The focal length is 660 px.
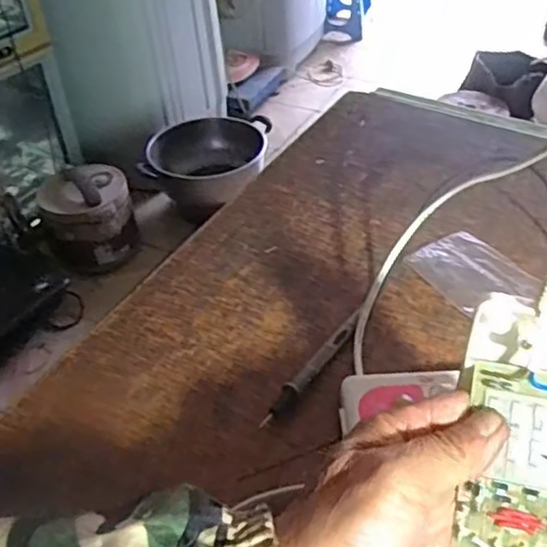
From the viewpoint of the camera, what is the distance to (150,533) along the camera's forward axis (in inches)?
10.31

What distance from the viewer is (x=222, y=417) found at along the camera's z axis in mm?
407

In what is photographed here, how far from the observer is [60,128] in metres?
1.673

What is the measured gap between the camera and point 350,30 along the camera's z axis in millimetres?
2734

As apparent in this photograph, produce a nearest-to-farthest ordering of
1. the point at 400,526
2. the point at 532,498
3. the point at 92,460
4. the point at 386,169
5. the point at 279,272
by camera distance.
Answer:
the point at 400,526
the point at 532,498
the point at 92,460
the point at 279,272
the point at 386,169

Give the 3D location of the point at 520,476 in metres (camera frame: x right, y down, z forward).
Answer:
(0.110, 0.090, 0.297)

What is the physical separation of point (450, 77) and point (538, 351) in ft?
8.525

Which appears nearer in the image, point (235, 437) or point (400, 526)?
point (400, 526)

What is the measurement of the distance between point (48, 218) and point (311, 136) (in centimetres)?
124.3

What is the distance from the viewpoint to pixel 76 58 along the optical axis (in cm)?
161.9

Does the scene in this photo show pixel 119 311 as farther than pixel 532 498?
Yes

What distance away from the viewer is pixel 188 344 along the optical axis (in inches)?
17.66

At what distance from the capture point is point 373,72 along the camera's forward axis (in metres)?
2.627

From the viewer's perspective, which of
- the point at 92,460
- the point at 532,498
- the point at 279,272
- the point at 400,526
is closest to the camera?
the point at 400,526

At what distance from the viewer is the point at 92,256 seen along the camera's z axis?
155.2 cm

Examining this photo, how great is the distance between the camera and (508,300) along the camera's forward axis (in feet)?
0.978

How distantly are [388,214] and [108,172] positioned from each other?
1.225 m

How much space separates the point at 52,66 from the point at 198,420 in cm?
141.6

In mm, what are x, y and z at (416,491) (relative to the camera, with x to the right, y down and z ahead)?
(56, 85, 263)

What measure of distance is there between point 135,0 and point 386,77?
1.275m

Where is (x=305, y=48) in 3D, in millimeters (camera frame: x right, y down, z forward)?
(126, -885, 2564)

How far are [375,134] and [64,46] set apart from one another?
3.944ft

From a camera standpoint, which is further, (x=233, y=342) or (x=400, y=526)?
(x=233, y=342)
